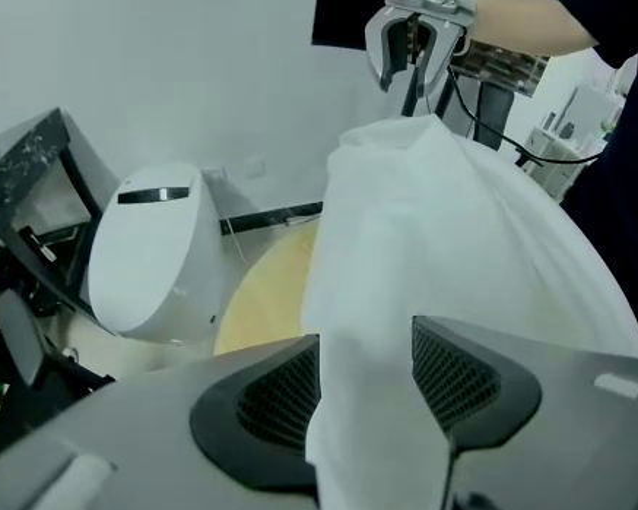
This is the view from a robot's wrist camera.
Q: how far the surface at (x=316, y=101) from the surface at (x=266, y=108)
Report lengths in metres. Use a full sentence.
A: In the real scene, the surface at (x=316, y=101) and the surface at (x=266, y=108) are separated by 0.218m, point to point.
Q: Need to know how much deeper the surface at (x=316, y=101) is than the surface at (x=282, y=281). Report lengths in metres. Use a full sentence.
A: The surface at (x=316, y=101) is farther from the camera than the surface at (x=282, y=281) by 0.494m.
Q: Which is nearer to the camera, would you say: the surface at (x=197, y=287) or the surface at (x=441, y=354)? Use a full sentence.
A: Depth-wise, of the surface at (x=197, y=287) and the surface at (x=441, y=354), the nearer is the surface at (x=441, y=354).
